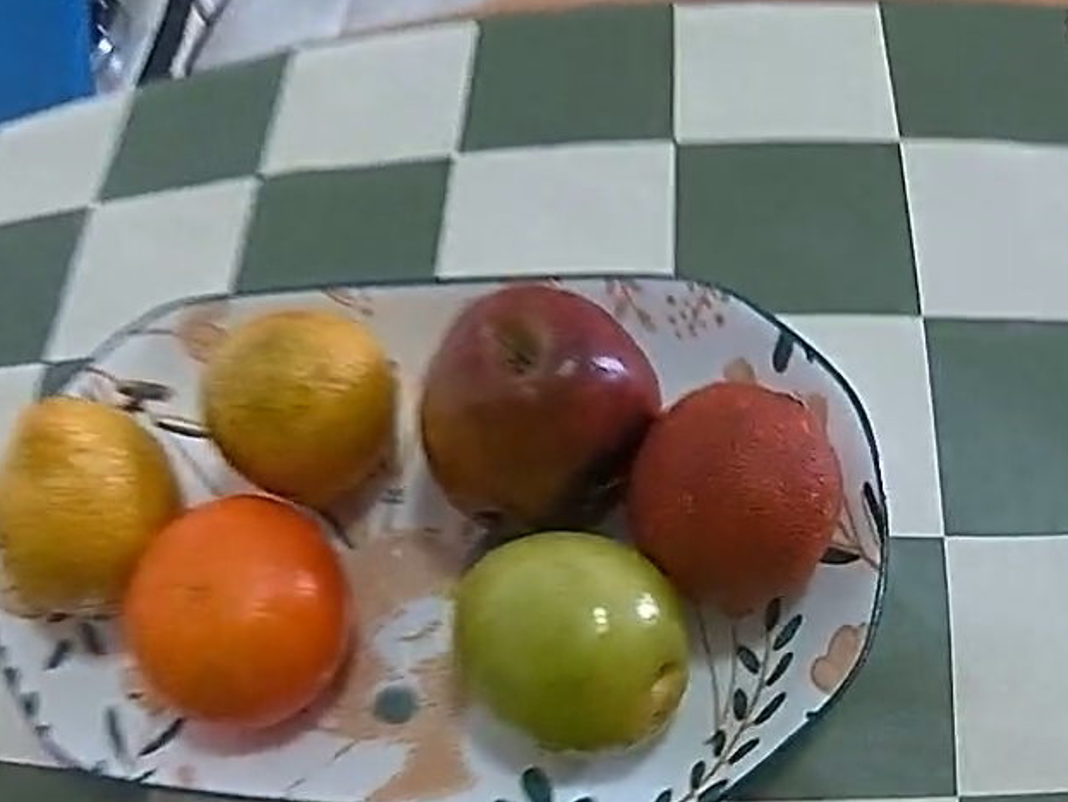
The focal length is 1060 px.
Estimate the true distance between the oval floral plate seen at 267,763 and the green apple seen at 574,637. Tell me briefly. Estimated: 0.102 m.
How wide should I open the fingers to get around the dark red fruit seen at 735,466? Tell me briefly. Somewhere near 0.052 m.
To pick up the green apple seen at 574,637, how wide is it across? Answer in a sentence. It's about 0.057 m across.
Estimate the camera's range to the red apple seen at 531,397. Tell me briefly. About 0.255 m.
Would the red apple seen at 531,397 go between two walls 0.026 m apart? No
